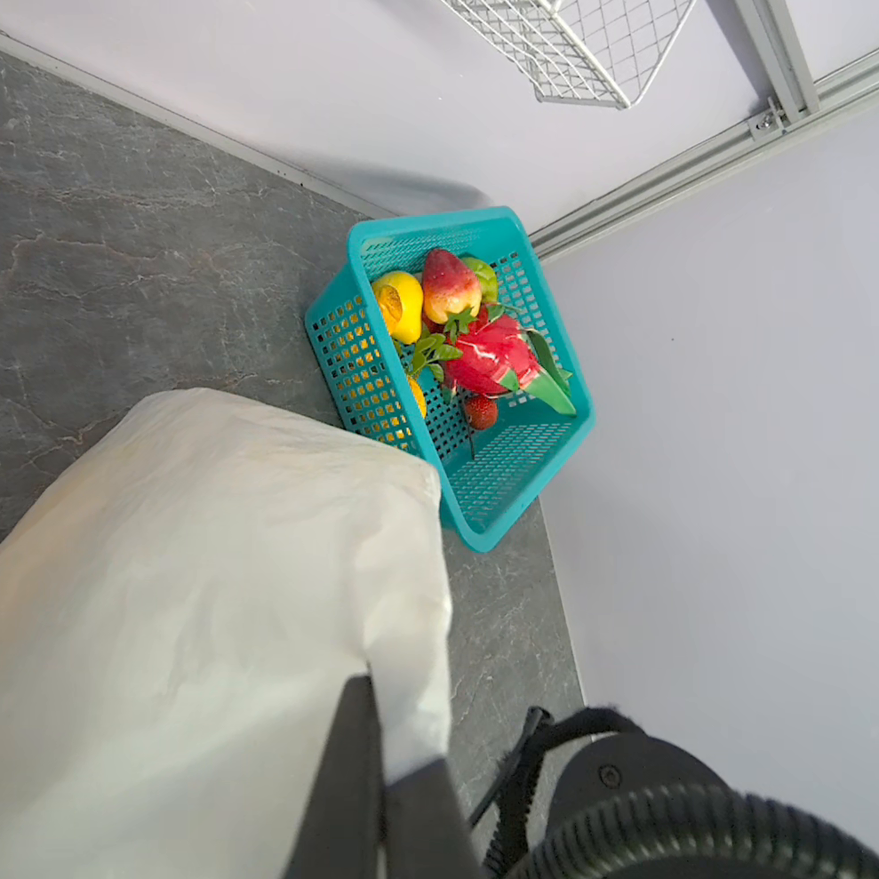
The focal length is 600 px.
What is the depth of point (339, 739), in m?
0.079
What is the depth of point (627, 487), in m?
0.783
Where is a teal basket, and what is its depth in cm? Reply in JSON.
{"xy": [497, 467], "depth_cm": 61.3}
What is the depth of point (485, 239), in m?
0.710
